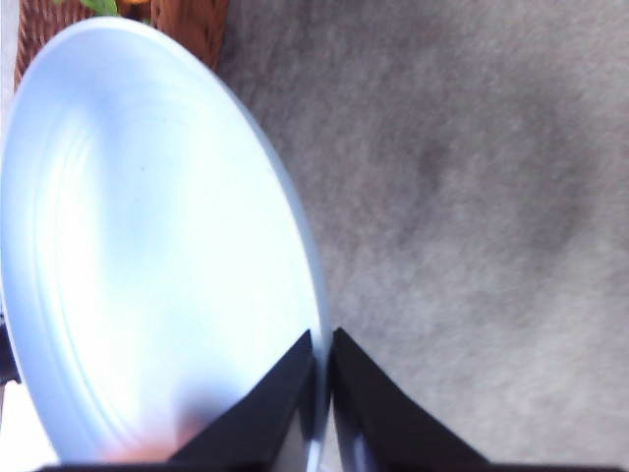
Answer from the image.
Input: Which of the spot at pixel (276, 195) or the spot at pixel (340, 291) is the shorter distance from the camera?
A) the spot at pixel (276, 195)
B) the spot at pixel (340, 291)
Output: A) the spot at pixel (276, 195)
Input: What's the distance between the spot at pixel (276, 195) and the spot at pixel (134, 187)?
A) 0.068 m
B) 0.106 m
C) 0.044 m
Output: B) 0.106 m
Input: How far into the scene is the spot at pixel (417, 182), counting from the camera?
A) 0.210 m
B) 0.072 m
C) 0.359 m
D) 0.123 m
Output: A) 0.210 m
